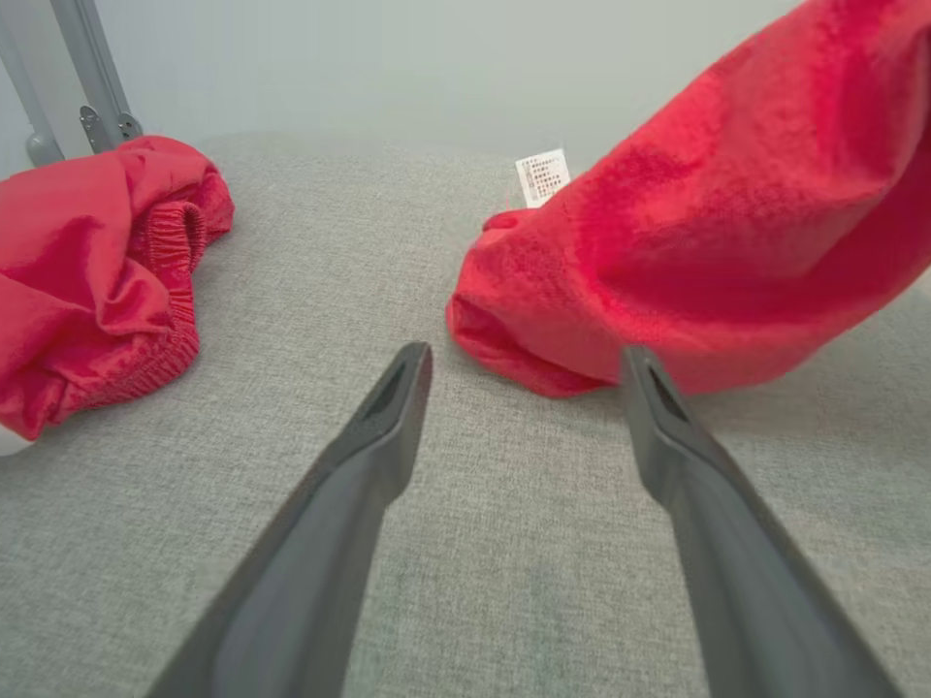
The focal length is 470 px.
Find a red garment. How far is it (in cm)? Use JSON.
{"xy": [762, 216], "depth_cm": 13.6}
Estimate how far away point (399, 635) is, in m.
0.138
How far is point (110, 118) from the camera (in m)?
0.744
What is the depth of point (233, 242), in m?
0.267
